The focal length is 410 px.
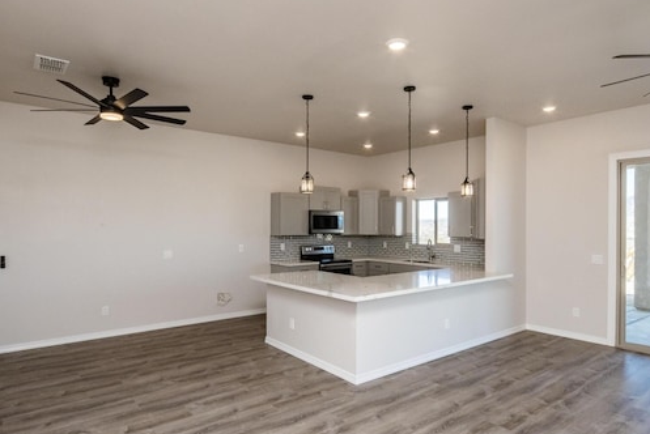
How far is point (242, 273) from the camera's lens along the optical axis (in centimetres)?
676

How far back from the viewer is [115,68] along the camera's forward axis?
12.5 ft

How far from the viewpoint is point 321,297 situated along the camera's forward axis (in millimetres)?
4331

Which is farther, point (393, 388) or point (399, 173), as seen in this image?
point (399, 173)

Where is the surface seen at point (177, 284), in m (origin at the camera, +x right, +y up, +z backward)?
(-2.17, -0.99, -6.10)

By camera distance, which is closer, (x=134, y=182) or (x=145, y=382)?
(x=145, y=382)

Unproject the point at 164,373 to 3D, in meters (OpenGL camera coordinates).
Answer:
(-1.62, -1.58, -4.16)

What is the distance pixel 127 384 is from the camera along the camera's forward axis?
3864 millimetres

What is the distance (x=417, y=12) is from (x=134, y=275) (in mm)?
4884

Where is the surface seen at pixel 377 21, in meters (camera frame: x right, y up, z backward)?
(0.37, 1.37, -2.94)

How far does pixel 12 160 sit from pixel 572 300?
716 centimetres

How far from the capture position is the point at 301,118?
5555 millimetres

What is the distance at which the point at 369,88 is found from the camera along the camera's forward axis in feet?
14.2

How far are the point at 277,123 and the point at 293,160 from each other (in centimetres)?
161

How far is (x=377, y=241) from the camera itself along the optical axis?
27.3ft

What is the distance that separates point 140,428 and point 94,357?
2.02 meters

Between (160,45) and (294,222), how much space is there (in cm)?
401

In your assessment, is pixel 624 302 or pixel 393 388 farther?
pixel 624 302

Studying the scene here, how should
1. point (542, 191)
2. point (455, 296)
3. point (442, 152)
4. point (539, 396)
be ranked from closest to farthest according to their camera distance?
point (539, 396)
point (455, 296)
point (542, 191)
point (442, 152)

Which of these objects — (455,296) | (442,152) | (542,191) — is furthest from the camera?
(442,152)

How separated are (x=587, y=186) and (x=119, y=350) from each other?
6.14 meters

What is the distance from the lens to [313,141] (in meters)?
7.15

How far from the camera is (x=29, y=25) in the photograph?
3.06 m
